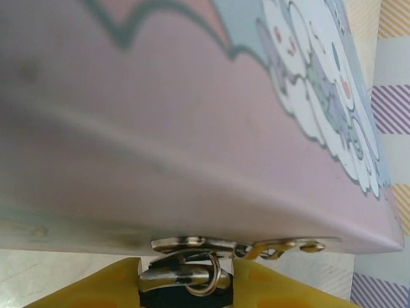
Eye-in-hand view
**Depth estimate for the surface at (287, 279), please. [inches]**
about 3.1 inches

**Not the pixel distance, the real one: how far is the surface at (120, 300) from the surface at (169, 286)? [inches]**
about 0.4 inches

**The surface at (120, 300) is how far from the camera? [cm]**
about 6.8 centimetres

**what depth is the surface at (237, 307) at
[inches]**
about 2.6 inches

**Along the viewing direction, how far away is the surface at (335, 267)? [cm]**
about 48.1 centimetres

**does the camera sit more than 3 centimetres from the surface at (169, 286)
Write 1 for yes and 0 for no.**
1

